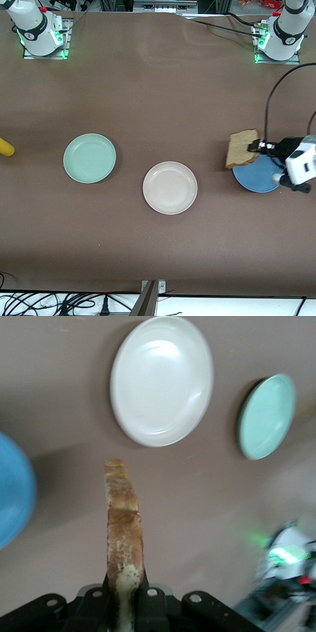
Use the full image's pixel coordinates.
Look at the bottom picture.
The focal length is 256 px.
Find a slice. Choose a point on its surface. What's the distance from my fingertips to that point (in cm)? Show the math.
Where the fingertips would meet: pixel (127, 573), depth ≈ 16.4 cm
Slice: pixel (123, 540), depth ≈ 11.9 cm
Ahead = object depth − fingertip depth = 11.9 − 16.4 = -4.5 cm
Right of the fingertips ≈ 0.1 cm
Down from the fingertips ≈ -3.2 cm
Total distance = √(ahead² + right² + down²) = √((-4.5)² + 0.1² + (-3.2)²) = 5.5 cm
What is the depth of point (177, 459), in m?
0.53
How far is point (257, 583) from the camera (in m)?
1.04
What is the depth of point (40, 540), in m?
0.41
